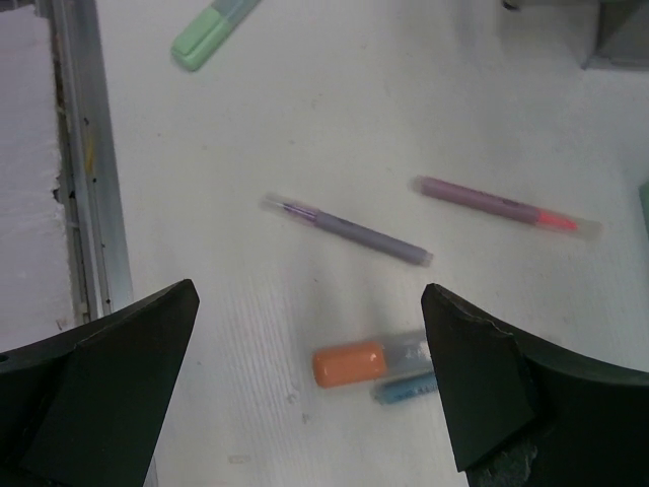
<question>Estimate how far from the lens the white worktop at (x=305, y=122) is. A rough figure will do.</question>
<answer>The camera is 29 centimeters from the white worktop at (x=305, y=122).</answer>
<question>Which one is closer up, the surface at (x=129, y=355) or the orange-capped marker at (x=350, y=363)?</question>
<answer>the surface at (x=129, y=355)</answer>
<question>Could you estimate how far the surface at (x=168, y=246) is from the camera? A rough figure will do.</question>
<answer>Close to 29 centimeters.</answer>
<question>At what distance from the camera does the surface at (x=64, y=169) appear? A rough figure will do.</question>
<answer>Roughly 30 centimeters from the viewpoint.</answer>
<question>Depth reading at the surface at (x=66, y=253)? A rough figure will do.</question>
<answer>I'd estimate 29 centimeters.</answer>
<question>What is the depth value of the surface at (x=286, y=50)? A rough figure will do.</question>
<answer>Its depth is about 30 centimeters.</answer>
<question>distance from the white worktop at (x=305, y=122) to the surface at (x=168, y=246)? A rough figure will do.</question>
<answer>Approximately 13 centimeters.</answer>
